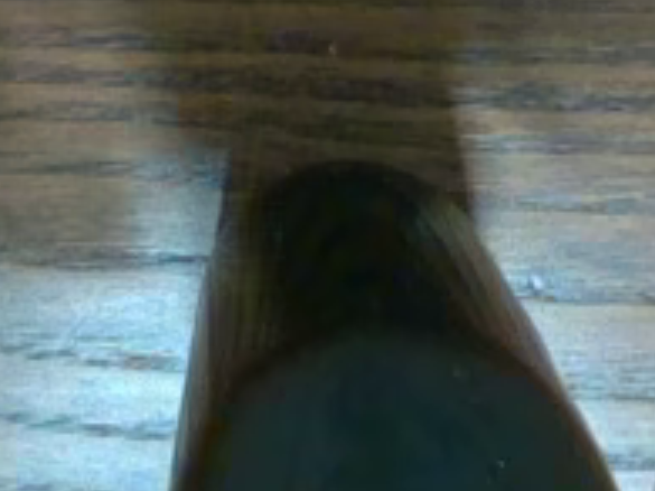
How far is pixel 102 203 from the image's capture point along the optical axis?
131 mm

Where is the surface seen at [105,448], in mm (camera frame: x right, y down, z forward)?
(-29, 26, 142)

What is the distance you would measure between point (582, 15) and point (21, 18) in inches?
2.57

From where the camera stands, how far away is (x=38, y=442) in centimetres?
14.1

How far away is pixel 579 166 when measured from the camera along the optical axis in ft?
0.434

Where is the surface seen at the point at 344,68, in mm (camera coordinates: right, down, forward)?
(2, -21, 127)

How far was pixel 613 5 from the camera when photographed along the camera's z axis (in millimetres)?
126

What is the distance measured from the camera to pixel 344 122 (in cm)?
12.9

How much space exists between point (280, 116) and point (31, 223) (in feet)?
0.108

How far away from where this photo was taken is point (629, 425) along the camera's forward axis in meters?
0.144

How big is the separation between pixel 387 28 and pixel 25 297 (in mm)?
55

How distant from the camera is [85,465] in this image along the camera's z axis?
142mm

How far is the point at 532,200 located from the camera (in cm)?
13.4

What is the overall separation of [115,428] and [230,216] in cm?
3.2

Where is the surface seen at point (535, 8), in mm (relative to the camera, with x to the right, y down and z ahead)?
(24, -28, 126)

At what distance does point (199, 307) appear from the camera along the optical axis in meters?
0.128

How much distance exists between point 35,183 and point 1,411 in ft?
0.100
